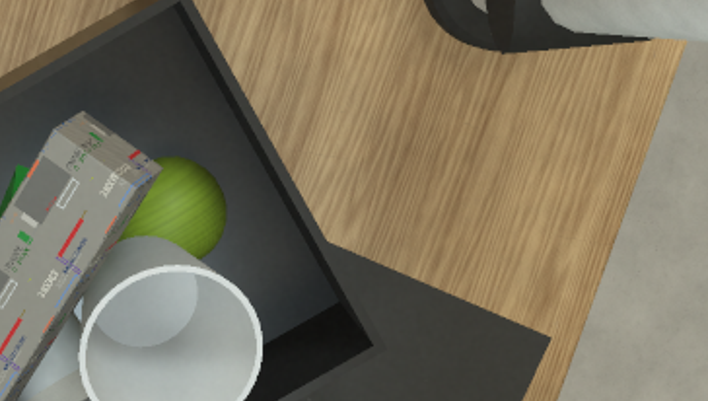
**Question:** Depth of pixel column 356, row 72 from the viewer? Tell me briefly.
**Answer:** Somewhere near 41.8in.

**Question:** Along the viewing direction, how far away is the cup located at column 166, row 341? Tell me briefly.
**Answer:** 39.5in.

**Question:** Is pixel column 500, row 39 or pixel column 335, row 310 the nearer one? Answer in a sentence.
**Answer:** The closer one is pixel column 500, row 39.

**Question:** The box located at column 16, row 298 is how far from the camera? Answer in a sentence.
**Answer:** I'd say 35.4in.

**Question:** Guess how far pixel column 246, row 312 is from the lens. Tell me briefly.
**Answer:** 36.6in or so.

**Question:** Give me the range from the camera to pixel column 137, row 345. Tell me briefly.
**Answer:** 39.4in.

**Question:** Could you check if pixel column 193, row 197 is closer to the camera than 20in? Return a boolean.
**Answer:** False

